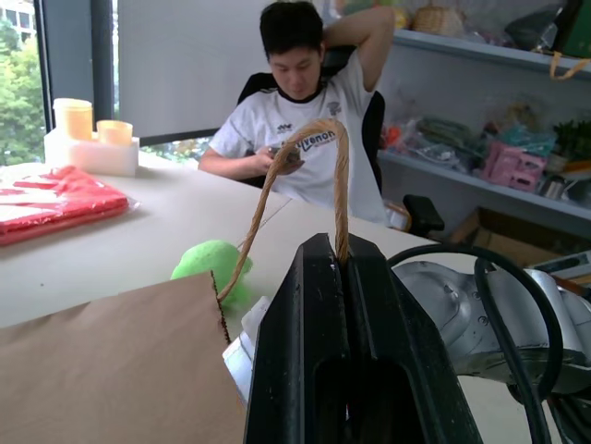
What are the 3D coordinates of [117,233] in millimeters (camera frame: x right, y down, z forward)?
(-238, 15, 482)

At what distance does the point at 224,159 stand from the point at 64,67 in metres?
0.452

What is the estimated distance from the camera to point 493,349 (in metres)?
0.182

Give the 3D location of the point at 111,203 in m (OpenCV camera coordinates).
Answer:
(-0.264, -0.026, 0.515)

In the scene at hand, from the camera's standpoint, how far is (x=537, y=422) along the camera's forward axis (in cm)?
14.1

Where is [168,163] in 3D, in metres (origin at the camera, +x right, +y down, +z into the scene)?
(-0.271, -0.125, 0.769)

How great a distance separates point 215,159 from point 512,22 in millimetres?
1143

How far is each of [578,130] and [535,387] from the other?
4.990ft

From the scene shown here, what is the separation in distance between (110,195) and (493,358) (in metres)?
0.520

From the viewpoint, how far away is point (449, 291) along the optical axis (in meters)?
0.202

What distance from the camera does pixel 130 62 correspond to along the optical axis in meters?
0.931

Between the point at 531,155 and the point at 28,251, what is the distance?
157.0 centimetres

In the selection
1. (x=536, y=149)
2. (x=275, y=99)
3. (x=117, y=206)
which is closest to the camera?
(x=117, y=206)

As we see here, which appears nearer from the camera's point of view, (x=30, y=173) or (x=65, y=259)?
(x=65, y=259)

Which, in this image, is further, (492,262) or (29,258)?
(29,258)

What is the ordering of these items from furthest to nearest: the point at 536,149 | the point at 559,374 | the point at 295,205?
the point at 536,149 > the point at 295,205 > the point at 559,374

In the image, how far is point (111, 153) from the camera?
63.2 centimetres

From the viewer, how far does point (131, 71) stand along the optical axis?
941 mm

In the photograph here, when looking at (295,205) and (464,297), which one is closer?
(464,297)

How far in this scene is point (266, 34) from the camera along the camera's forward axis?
866 millimetres

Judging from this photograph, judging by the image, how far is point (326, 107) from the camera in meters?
1.051

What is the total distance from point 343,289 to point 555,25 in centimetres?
159.2

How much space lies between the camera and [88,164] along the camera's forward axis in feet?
2.030
